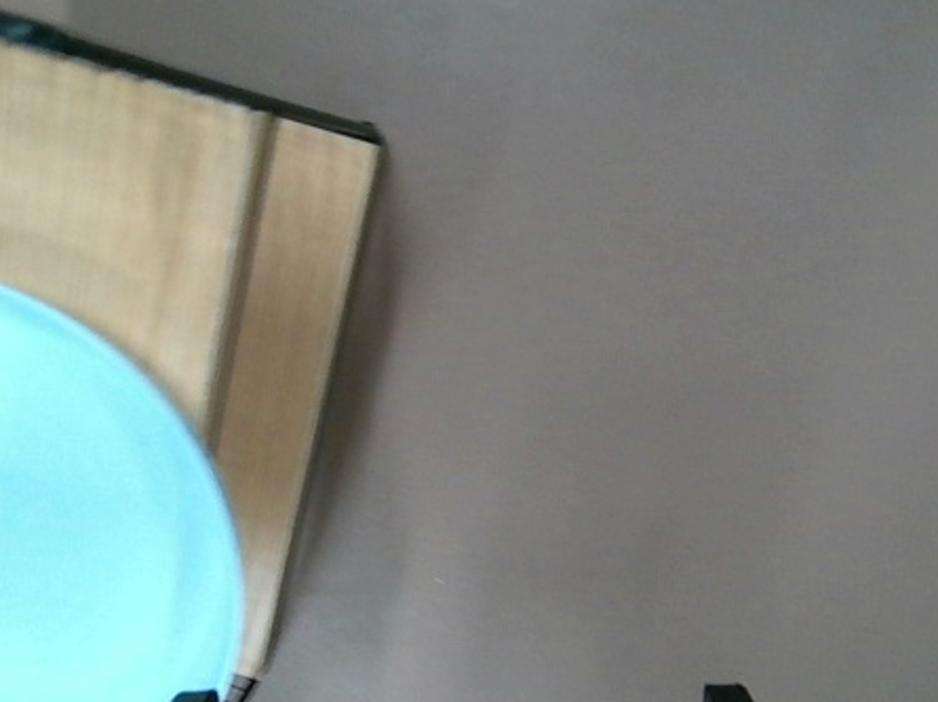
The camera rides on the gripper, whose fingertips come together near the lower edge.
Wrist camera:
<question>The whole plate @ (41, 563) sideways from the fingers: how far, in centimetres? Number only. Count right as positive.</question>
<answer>-14.4</answer>
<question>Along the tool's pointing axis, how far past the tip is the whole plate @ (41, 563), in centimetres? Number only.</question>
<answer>10.2</answer>
